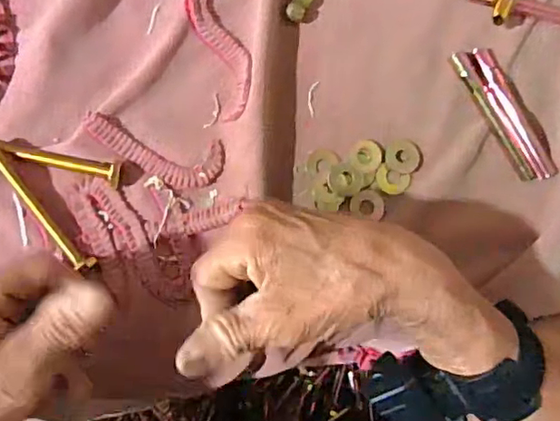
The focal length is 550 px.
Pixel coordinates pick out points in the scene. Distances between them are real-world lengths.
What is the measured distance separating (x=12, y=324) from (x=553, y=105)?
0.38 metres

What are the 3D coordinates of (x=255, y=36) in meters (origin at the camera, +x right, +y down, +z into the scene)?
(-0.017, -0.121, 0.381)

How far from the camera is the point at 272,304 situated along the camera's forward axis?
28.8 cm

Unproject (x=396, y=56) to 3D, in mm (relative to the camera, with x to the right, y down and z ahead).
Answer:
(85, -112, 404)

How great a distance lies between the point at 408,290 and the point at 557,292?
0.499ft

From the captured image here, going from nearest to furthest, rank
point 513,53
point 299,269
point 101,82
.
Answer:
point 299,269
point 101,82
point 513,53

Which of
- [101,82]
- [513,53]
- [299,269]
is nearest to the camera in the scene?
[299,269]

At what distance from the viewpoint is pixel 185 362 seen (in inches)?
11.16

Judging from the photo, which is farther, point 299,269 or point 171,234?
point 171,234

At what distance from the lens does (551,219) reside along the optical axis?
0.38 metres

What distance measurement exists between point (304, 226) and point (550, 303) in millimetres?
192

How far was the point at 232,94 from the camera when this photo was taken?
0.38 meters

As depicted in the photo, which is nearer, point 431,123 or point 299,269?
point 299,269

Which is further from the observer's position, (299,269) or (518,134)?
(518,134)

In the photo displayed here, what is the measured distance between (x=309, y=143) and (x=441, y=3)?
0.488 ft

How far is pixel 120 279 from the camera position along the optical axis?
36.8cm

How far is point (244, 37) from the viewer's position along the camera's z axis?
1.273 ft

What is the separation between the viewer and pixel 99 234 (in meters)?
0.36

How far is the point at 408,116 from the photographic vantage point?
0.40m

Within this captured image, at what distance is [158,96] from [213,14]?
0.234 feet

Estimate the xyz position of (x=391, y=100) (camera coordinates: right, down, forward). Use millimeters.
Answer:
(81, -80, 400)

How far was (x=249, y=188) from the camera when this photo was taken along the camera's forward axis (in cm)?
36.6

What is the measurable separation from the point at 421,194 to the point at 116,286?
22.1 cm
